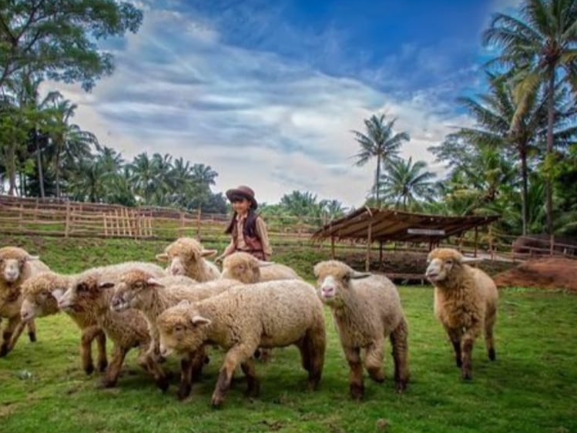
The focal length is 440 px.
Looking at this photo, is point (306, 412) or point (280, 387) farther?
point (280, 387)

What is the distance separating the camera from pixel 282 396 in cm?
466

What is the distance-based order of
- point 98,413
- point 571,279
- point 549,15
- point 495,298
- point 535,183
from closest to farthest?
point 98,413 < point 495,298 < point 571,279 < point 549,15 < point 535,183

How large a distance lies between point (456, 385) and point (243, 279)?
286 centimetres

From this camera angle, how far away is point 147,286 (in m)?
4.63

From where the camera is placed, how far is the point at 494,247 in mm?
33661

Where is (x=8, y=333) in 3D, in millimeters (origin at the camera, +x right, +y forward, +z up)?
(-4061, 5844, -1694)

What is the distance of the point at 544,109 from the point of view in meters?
34.9

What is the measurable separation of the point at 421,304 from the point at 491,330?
22.7ft

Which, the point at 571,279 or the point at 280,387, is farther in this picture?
the point at 571,279

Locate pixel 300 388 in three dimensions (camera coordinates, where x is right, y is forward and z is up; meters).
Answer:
(0.11, 4.99, -1.97)

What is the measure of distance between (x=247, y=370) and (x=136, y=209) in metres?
23.4

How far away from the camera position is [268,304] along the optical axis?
187 inches

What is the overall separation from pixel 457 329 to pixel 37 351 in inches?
243

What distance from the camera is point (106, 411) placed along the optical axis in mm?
3996

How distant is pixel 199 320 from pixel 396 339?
8.11 feet

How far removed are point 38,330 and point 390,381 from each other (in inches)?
257

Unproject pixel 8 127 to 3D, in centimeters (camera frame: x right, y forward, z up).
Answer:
(-1661, 2427, 528)

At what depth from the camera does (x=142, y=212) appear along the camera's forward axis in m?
27.0

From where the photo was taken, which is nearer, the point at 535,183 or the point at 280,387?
the point at 280,387

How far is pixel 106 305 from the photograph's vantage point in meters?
4.88

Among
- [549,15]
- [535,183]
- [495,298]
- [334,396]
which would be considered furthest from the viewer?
[535,183]

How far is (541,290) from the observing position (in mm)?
18676
